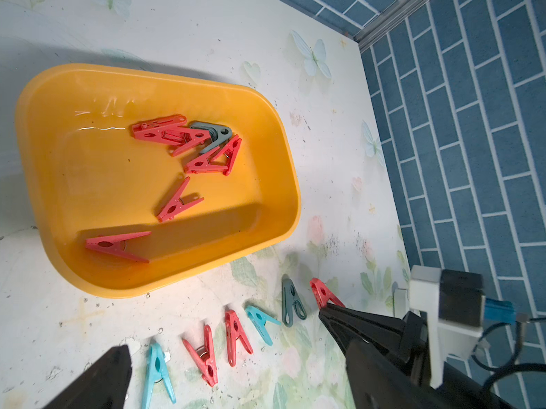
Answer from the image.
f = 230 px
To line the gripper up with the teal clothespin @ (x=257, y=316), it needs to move 2.4 cm to the right.
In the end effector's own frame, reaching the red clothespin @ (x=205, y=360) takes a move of 3.5 cm to the left, 14.9 cm down and 9.0 cm forward.
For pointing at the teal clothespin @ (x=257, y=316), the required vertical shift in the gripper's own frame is down.
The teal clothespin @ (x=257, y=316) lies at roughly 29.1 cm from the camera.
